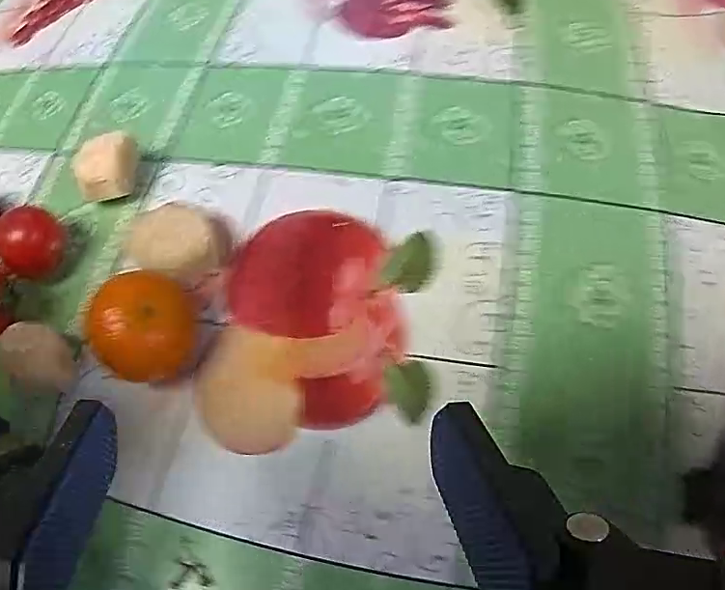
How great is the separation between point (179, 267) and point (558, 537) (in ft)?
0.505

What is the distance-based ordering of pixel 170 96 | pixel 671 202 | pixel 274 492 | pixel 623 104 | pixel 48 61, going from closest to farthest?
1. pixel 274 492
2. pixel 671 202
3. pixel 623 104
4. pixel 170 96
5. pixel 48 61

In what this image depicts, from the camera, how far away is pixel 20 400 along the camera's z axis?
190mm

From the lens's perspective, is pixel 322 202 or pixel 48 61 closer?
pixel 322 202

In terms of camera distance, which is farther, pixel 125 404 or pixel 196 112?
pixel 196 112

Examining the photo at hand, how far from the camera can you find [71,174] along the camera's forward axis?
0.781 ft

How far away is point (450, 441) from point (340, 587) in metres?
0.074

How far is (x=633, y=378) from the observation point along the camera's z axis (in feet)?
0.584

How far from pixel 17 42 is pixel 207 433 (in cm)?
27.9

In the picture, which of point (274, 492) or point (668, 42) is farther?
point (668, 42)

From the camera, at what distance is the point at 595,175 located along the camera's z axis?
0.214 m

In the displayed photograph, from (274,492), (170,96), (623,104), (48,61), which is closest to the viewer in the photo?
(274,492)

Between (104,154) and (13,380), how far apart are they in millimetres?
93

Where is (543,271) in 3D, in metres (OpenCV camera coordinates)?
(0.063, -0.007, 0.198)

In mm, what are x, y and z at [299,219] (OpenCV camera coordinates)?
(-23, -28, 217)

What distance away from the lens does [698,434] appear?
0.547ft

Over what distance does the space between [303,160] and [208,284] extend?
0.062 m

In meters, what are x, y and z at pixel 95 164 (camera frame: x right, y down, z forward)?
(-0.103, -0.050, 0.209)

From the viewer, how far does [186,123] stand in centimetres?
24.4

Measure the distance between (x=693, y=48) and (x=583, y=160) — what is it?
0.103m

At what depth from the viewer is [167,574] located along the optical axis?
0.162 m

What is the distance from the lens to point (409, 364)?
0.617 feet

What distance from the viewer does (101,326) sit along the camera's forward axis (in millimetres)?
169
